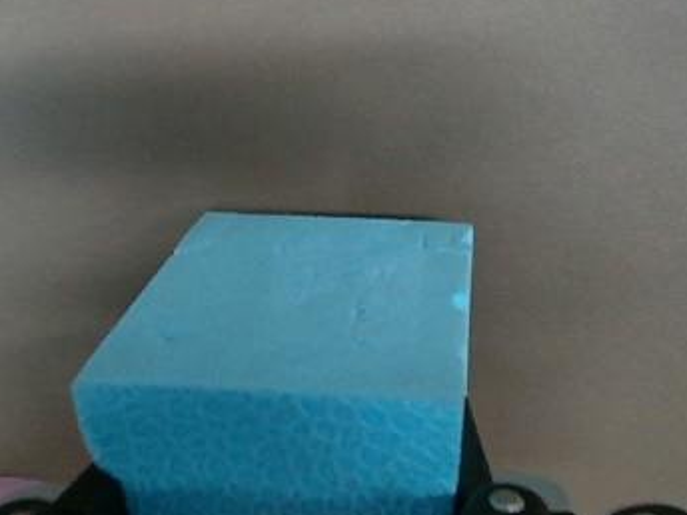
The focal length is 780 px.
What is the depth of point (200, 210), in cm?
18.9
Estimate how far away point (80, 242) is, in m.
0.20
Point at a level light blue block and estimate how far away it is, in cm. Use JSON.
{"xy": [272, 404], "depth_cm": 11.0}
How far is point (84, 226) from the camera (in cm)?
19.6
